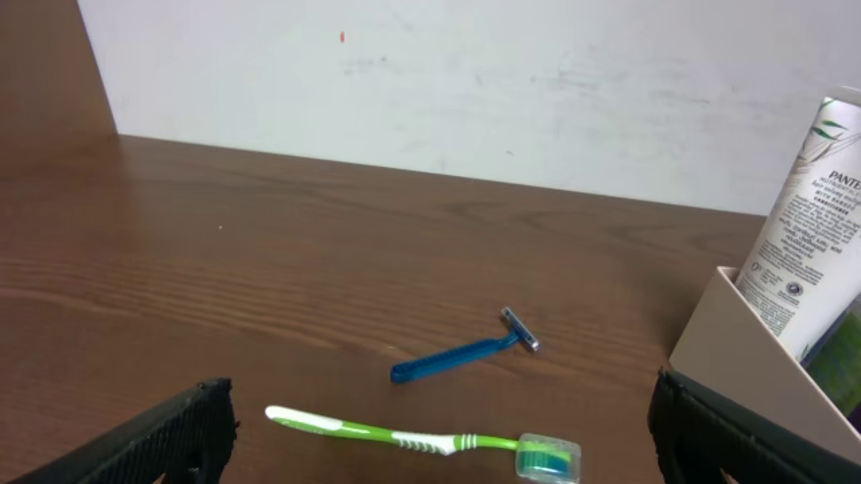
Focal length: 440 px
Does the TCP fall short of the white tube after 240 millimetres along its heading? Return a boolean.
false
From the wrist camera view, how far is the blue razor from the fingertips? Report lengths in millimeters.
228 millimetres
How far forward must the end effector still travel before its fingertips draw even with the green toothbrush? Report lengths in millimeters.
102 millimetres
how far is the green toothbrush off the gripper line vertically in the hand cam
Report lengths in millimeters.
down 150 millimetres
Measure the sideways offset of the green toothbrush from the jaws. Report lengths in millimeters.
right 68 millimetres
